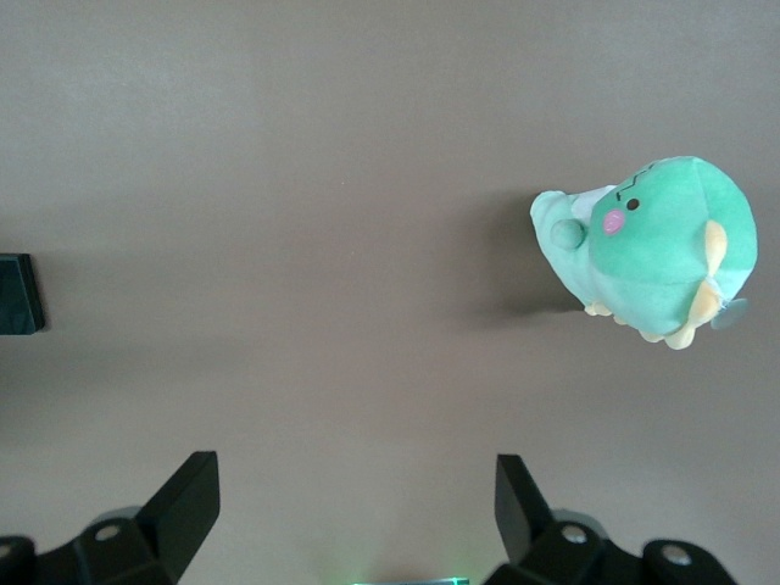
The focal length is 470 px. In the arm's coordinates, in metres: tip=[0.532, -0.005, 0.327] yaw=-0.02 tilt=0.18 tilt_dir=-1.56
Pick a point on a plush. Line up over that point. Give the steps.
Plush: at (653, 250)
Going straight down, the gripper lands at: (377, 258)
Gap right in the image ≈ 0.185 m
Gap up in the image ≈ 0.042 m
Image right, in the arm's axes = (cos(yaw), sin(yaw)) = (cos(-0.02), sin(-0.02)) = (1.000, -0.020)
Image up, in the arm's axes = (-sin(yaw), cos(yaw)) = (0.020, 1.000)
Move = gap right · image right + gap up · image up = 0.185 · (1.000, -0.020) + 0.042 · (0.020, 1.000) = (0.186, 0.038) m
Target = tip + move = (0.532, -0.005) + (0.186, 0.038) = (0.718, 0.033) m
Length of the move = √(0.186² + 0.038²) = 0.190 m
Lined up before the move (within 0.02 m)? 0.190 ≥ 0.02, so no
